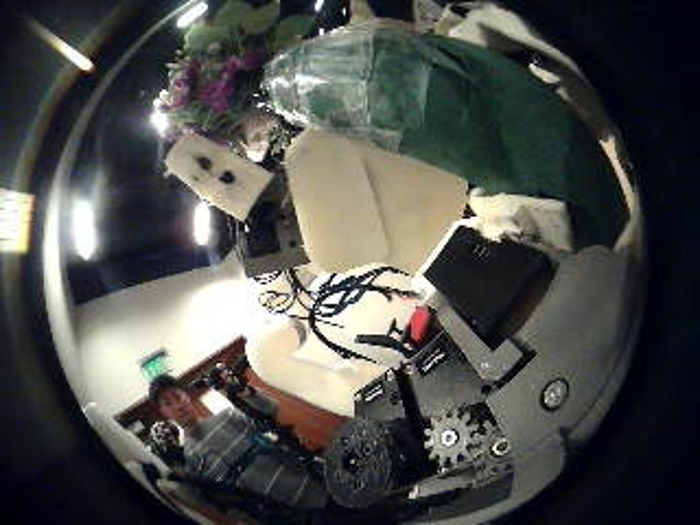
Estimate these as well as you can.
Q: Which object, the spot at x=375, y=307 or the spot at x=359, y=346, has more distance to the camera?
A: The spot at x=375, y=307
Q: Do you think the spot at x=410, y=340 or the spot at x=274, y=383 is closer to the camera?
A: The spot at x=274, y=383
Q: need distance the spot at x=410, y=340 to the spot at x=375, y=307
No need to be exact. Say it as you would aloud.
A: Ninety-six centimetres
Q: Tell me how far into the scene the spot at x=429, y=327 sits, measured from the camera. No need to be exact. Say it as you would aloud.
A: One hundred forty-six centimetres
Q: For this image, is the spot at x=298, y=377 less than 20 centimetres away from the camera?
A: No
